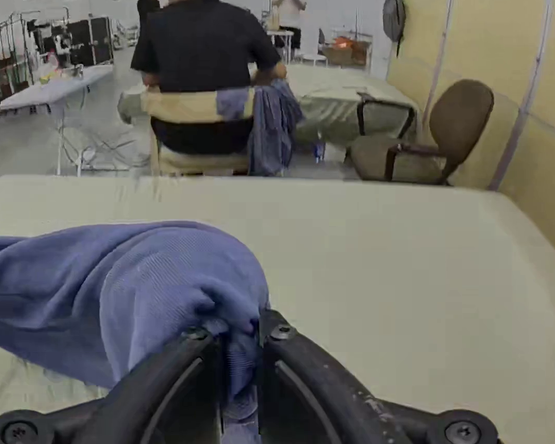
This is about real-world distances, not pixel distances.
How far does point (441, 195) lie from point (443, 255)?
0.984 ft

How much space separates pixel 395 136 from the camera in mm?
1558

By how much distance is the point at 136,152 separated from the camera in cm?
205.3

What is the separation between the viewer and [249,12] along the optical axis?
925mm

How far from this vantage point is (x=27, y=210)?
0.676 meters

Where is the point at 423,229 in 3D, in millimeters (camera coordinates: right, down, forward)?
(391, 27, 737)

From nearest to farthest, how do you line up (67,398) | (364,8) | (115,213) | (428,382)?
(67,398) < (428,382) < (115,213) < (364,8)

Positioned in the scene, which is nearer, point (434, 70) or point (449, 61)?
point (449, 61)

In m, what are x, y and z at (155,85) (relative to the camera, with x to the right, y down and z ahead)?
(-0.479, -0.536, 1.006)

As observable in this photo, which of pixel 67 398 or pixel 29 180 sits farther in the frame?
pixel 29 180

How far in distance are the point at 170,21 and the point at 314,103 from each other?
3.429 ft

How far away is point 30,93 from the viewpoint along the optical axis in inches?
41.30

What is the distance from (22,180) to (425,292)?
4.249 ft

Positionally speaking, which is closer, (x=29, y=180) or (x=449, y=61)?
(x=29, y=180)

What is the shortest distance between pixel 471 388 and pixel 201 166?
109.7 centimetres

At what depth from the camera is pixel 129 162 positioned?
6.258 ft

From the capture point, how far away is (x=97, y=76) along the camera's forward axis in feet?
4.044

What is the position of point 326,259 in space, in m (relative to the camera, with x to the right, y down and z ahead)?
(0.106, 0.083, 0.638)

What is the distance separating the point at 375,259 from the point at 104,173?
6.082 ft

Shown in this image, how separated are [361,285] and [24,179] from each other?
3.787ft

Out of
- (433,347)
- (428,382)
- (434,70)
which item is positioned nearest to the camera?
(428,382)

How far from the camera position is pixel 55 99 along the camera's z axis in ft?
3.257

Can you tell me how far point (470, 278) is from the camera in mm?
598
